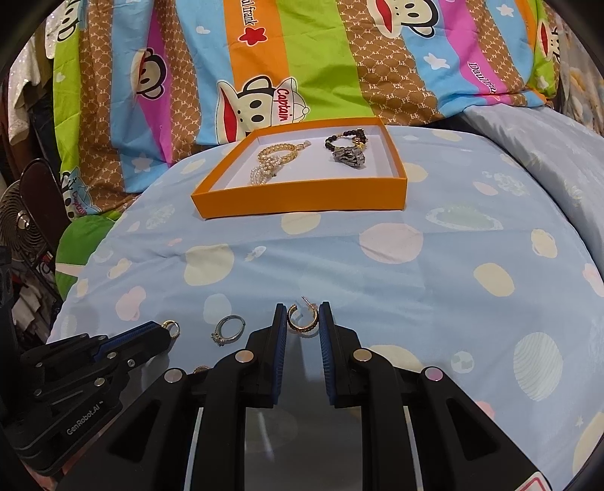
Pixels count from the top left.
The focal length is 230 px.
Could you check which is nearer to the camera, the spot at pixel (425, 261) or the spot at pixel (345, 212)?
It looks like the spot at pixel (425, 261) is nearer.
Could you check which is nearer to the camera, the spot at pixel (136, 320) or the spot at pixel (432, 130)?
It looks like the spot at pixel (136, 320) is nearer.
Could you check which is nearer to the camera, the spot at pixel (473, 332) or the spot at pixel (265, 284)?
It looks like the spot at pixel (473, 332) is nearer.
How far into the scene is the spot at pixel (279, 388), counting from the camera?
Around 73 millimeters.
